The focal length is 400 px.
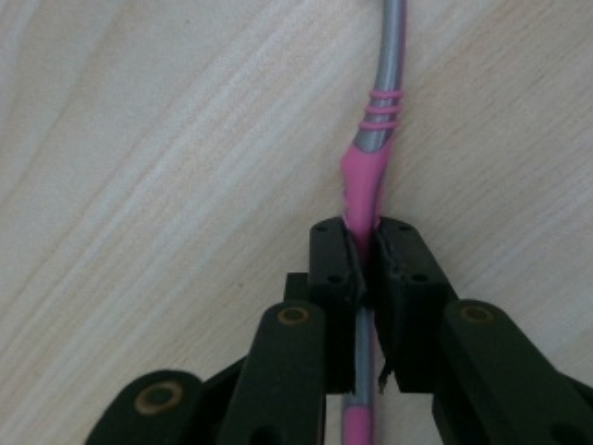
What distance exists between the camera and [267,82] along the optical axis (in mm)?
102

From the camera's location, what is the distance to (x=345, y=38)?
9.7 centimetres

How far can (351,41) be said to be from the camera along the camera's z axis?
3.80 inches

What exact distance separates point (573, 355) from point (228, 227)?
0.103 metres

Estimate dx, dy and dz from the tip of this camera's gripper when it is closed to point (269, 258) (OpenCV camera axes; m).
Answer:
(-0.026, 0.002, 0.000)

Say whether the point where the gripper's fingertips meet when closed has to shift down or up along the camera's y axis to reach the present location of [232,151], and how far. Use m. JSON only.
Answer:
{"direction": "up", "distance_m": 0.026}

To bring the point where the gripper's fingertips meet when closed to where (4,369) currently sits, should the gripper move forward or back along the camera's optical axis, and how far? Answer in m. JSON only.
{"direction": "forward", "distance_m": 0.021}

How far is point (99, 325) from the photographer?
0.125 meters

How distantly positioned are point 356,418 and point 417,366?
0.030 m

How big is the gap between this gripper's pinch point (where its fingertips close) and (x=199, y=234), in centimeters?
4.6

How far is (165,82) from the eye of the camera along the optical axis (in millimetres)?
105

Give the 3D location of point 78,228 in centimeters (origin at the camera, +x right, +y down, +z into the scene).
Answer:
(-6.1, 0.2, 11.9)

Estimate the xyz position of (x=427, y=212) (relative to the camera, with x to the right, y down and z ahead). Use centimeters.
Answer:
(3.4, -0.3, 10.3)

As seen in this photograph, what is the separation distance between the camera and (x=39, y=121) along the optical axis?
11.3cm

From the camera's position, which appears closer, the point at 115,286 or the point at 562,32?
the point at 562,32

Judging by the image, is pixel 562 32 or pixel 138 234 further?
pixel 138 234

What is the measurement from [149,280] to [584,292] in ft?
0.397

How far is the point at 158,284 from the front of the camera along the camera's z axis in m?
0.119

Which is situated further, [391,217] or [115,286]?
[115,286]

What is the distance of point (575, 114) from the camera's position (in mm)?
92

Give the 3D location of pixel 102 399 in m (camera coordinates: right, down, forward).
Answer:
(-0.061, 0.056, 0.131)

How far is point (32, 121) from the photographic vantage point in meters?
0.113

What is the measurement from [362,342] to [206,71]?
0.252ft

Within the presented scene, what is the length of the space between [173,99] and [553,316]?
117 millimetres
